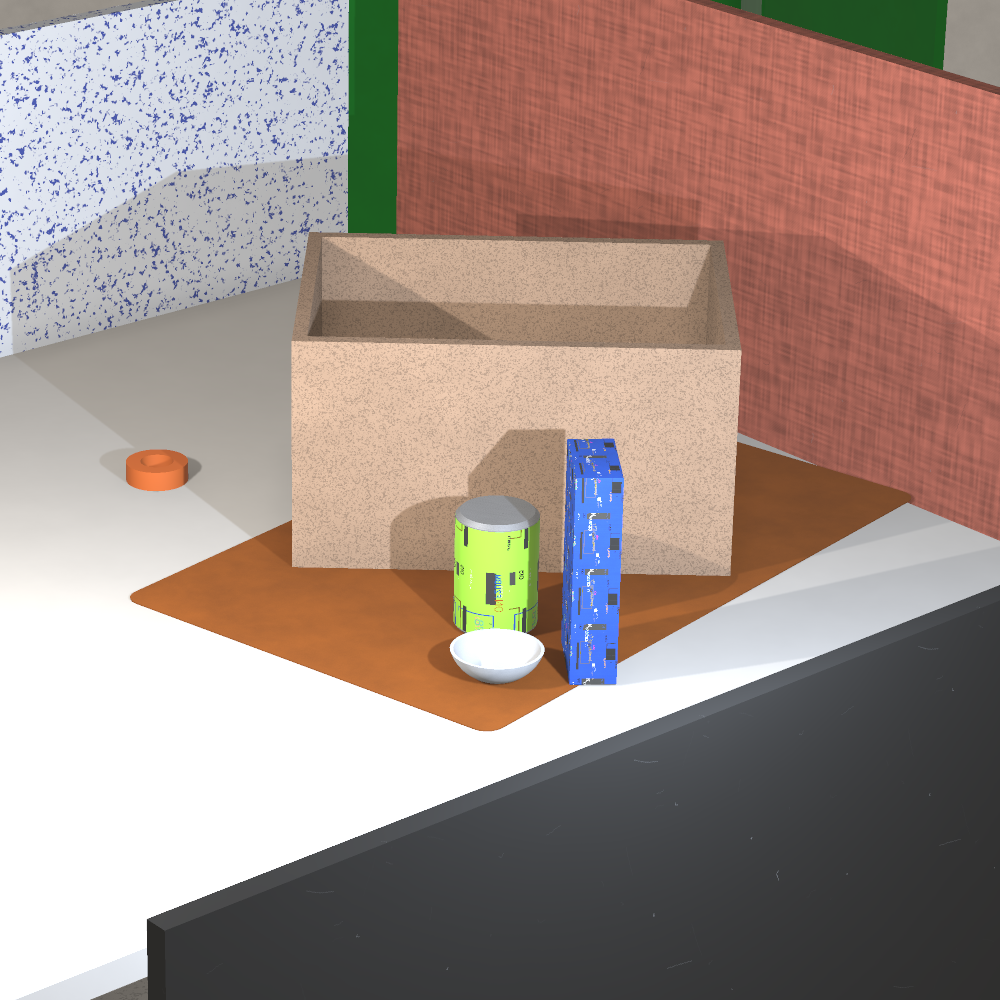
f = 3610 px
<question>From the camera, how far is the can at column 496, row 564?</question>
<answer>3.13 meters.</answer>
<question>Quick one: depth of the bowl at column 497, row 654?</question>
<answer>3.12 meters.</answer>
<question>Would you say pixel column 861, row 211 or pixel column 333, row 789 is farther from the camera?</question>
<answer>Pixel column 861, row 211.</answer>
<question>Which object has the greater depth, the box at column 592, row 561 or pixel column 601, row 162?</question>
<answer>Pixel column 601, row 162.</answer>
<question>Depth of pixel column 281, row 360 from the viewer?</question>
<answer>3.78 meters.</answer>
<question>Kindly provide the distance between the bowl at column 497, row 654 and the box at column 592, row 561.</question>
<answer>0.14 meters.</answer>
<question>How far back from the lens is pixel column 842, row 965?</question>
<answer>2.88 meters.</answer>
